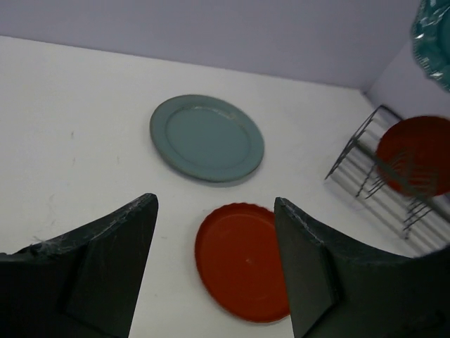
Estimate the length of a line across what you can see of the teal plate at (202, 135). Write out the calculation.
True size ≈ 21.5 cm
Opposite edges: (150, 119), (262, 157)
Size in pixels = √((262 - 150)² + (157 - 119)²) = 118 px
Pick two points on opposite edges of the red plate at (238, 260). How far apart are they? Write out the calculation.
True size ≈ 16.2 cm
Opposite edges: (229, 205), (248, 319)
Size in pixels = √((248 - 229)² + (319 - 205)²) = 116 px
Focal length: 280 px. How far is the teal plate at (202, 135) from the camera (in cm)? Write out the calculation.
Depth = focal length · true size / size in pixels = 280 · 21.5 / 118 = 51.0 cm
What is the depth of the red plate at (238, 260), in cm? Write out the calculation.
Depth = focal length · true size / size in pixels = 280 · 16.2 / 116 = 39.1 cm
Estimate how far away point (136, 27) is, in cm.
59.0
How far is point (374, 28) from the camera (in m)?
0.720
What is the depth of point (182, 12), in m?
0.586
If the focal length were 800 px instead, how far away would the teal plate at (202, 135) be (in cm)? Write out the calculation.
Depth = focal length · true size / size in pixels = 800 · 21.5 / 118 = 145.8 cm
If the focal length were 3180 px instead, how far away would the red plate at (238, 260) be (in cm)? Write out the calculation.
Depth = focal length · true size / size in pixels = 3180 · 16.2 / 116 = 444.1 cm
